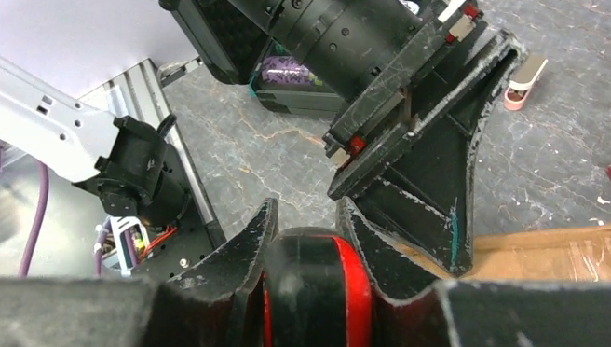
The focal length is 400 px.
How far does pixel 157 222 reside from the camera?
0.476 meters

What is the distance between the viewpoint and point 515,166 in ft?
1.397

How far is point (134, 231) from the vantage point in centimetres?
52.4

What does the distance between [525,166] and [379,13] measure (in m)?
0.320

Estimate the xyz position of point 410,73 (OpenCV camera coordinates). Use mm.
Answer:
(46, -44, 174)

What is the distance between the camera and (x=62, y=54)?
2.058 ft

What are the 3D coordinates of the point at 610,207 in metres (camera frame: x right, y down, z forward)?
(0.295, 0.033, 0.380)

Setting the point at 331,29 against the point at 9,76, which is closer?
the point at 331,29

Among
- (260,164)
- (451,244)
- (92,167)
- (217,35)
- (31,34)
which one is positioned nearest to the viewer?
(451,244)

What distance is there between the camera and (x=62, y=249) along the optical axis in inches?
21.16

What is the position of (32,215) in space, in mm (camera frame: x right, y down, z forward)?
(-394, 59, 586)

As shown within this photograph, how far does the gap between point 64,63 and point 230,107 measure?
0.953 feet

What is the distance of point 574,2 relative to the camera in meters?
0.509

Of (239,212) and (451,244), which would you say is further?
(239,212)

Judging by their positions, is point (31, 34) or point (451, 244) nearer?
point (451, 244)

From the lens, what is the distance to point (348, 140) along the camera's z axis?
0.644 ft

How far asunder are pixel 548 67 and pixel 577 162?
134 mm

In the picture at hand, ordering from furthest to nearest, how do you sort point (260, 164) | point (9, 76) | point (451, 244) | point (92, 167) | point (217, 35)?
point (260, 164) > point (217, 35) > point (92, 167) > point (9, 76) > point (451, 244)

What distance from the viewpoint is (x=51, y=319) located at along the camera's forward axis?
33 millimetres

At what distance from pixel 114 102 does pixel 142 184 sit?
326mm

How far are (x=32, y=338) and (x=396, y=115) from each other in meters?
0.168

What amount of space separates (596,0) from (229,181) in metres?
0.528

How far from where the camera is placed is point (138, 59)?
0.696m
